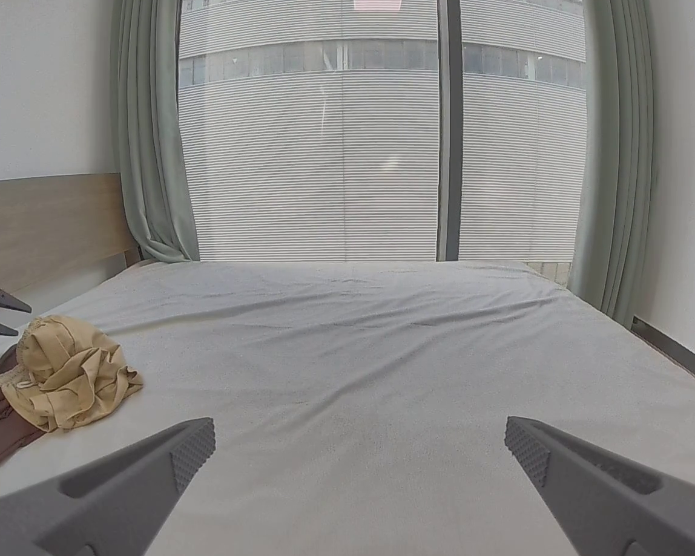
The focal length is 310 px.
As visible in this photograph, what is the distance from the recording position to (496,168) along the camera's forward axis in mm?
1367

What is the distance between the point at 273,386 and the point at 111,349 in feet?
1.163

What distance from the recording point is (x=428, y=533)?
300mm

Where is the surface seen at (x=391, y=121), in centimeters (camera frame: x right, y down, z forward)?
(21.5, -77.3, 143.7)

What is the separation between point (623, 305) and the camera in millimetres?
1328

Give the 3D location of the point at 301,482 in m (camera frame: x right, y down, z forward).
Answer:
(-0.064, 0.280, 0.385)

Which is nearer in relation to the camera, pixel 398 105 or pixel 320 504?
pixel 320 504

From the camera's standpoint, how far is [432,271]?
1.305 m

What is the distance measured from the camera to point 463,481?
1.201 ft

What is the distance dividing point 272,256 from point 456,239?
947 mm

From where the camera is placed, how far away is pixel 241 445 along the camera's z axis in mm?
448

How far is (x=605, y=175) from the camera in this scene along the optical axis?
3.941 feet

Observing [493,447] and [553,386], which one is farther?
[553,386]

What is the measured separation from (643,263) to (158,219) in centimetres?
253.3

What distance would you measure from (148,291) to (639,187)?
2.307 m

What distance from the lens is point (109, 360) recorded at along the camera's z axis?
0.533 meters

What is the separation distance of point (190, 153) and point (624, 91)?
228.1 cm

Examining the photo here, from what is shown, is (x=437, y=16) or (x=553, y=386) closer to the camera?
(x=553, y=386)

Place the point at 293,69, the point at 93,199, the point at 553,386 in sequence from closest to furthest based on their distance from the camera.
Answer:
the point at 553,386 → the point at 93,199 → the point at 293,69

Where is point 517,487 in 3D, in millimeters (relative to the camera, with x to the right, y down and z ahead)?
(225, 283, 340)

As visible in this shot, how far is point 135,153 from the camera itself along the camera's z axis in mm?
1273

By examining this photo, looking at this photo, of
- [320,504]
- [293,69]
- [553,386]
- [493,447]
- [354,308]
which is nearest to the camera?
[320,504]

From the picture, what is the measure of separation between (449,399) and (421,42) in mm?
1615
